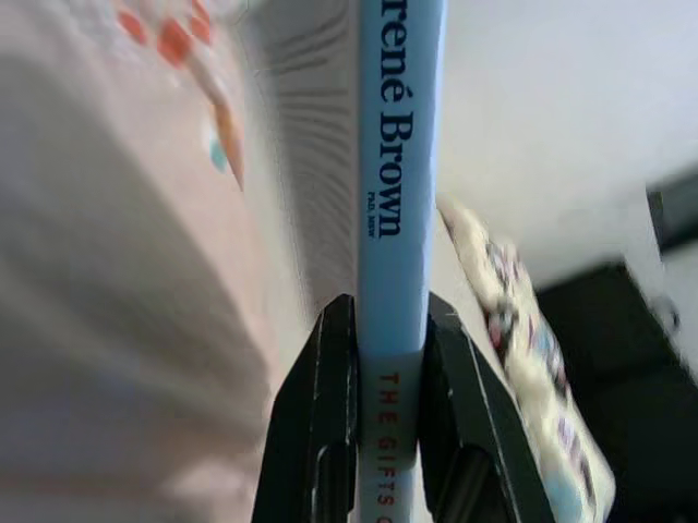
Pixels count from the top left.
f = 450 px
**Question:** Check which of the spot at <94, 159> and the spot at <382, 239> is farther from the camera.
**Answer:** spot at <94, 159>

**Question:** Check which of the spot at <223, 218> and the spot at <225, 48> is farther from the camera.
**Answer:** spot at <225, 48>

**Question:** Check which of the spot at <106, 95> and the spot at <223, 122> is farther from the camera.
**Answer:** spot at <223, 122>

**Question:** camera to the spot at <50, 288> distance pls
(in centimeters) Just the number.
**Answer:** 16.9

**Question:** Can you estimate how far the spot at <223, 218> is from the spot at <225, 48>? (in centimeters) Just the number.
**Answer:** 20.6

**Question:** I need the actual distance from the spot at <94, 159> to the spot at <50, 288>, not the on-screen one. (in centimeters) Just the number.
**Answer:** 7.2

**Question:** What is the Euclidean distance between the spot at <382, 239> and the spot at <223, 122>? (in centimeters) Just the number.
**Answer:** 31.8

